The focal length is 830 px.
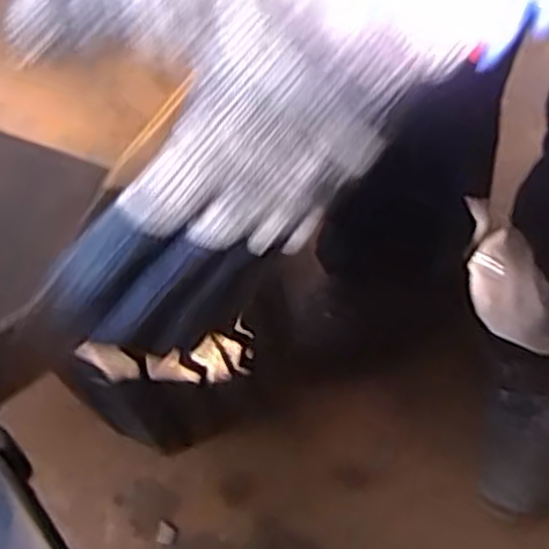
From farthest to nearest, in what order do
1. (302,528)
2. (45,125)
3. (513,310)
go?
(302,528), (513,310), (45,125)

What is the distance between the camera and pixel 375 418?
3.161 ft

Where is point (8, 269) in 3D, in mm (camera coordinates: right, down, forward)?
(-93, -2, 300)

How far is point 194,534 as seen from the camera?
92.6 cm

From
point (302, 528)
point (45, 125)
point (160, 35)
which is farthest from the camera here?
point (302, 528)

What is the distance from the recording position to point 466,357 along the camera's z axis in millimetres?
965

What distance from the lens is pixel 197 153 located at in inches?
11.18

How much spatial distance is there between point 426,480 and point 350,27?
732 mm

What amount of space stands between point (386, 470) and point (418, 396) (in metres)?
0.093

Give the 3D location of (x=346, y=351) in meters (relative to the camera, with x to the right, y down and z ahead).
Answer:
(0.088, 0.093, 0.998)

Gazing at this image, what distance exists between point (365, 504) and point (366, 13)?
0.734m

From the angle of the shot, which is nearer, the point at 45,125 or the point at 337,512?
the point at 45,125

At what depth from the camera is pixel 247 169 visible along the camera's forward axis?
28.5cm

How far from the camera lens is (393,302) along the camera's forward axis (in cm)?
100.5

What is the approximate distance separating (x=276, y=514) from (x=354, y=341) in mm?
220

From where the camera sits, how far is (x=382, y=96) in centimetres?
28.8

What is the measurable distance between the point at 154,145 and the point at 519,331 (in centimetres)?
59.0

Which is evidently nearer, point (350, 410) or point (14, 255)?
point (14, 255)

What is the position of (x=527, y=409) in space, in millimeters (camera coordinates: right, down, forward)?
(272, 145, 873)

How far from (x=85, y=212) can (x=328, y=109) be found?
0.096 meters

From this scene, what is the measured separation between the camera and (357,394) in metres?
0.978

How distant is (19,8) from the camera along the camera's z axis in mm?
261

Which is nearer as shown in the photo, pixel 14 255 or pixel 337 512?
pixel 14 255
